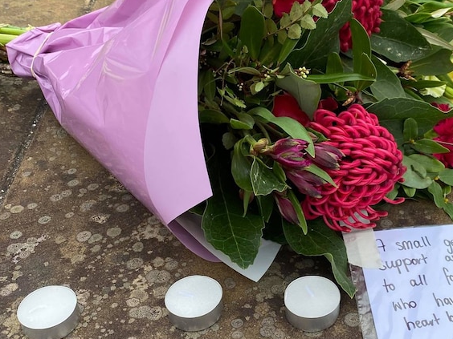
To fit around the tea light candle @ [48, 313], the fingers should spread 3.9 cm.
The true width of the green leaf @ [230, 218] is 3.8 cm.
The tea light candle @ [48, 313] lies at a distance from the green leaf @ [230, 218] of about 12.7 cm.
